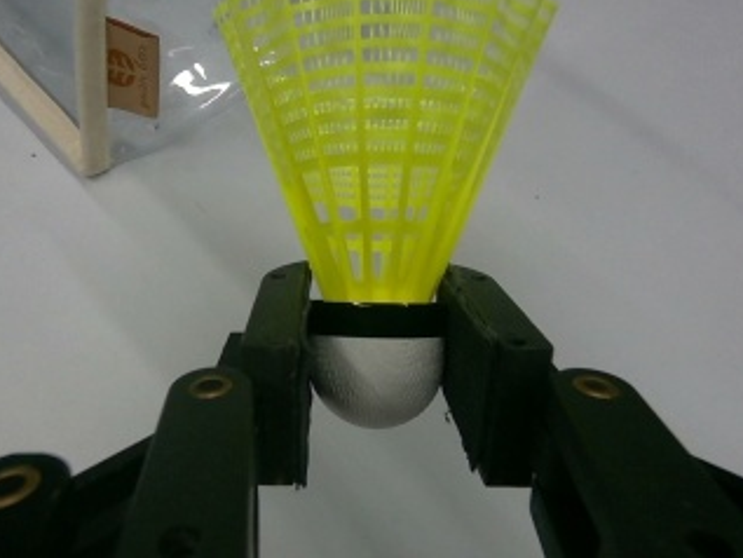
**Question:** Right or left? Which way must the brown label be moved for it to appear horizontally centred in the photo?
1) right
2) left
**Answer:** 1)

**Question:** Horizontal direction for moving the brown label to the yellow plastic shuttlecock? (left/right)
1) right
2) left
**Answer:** 1)

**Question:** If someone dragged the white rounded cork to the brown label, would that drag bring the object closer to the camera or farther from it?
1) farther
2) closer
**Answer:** 1)

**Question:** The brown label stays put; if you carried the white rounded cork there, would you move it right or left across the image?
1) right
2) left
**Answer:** 2)

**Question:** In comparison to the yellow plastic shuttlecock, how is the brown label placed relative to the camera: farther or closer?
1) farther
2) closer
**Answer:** 1)

